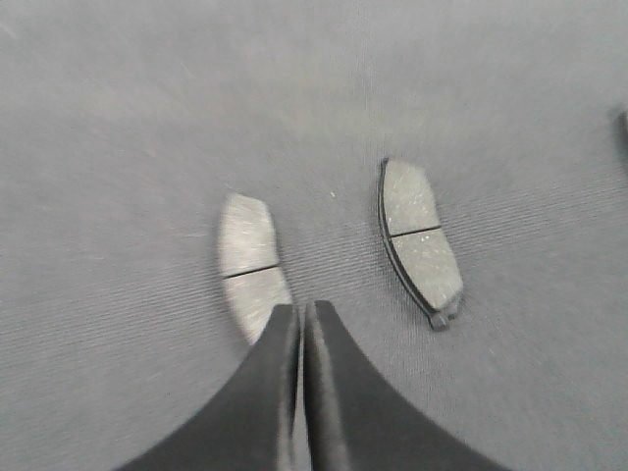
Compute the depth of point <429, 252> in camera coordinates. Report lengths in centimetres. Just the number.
28.6
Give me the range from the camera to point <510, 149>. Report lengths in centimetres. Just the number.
33.6
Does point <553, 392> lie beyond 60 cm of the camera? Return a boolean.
False
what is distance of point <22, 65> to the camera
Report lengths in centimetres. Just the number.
37.2
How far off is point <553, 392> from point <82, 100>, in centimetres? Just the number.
35.8
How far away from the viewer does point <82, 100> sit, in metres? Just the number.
0.356
